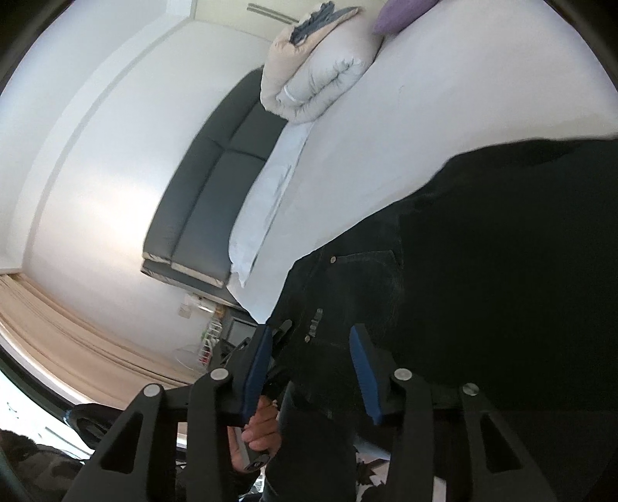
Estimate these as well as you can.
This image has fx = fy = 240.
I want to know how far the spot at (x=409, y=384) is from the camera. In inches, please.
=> 3
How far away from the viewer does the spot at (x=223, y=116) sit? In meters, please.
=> 1.42
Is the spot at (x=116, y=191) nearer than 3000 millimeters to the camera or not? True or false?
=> true
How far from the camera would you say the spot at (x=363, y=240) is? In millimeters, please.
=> 289
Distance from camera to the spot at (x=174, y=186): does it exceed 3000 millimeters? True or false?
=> false
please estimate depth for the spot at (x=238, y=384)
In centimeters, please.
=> 8
